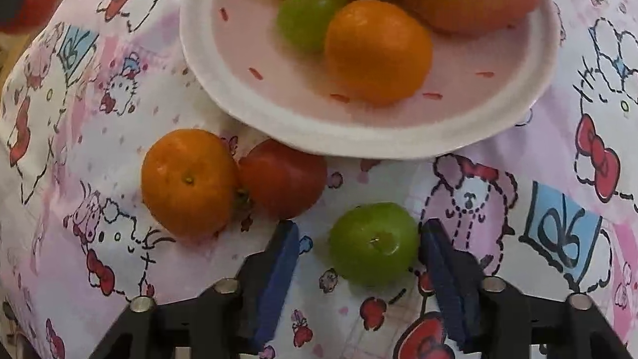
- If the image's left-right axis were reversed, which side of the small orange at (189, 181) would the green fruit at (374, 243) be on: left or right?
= left
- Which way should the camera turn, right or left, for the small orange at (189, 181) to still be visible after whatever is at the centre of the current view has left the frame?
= left
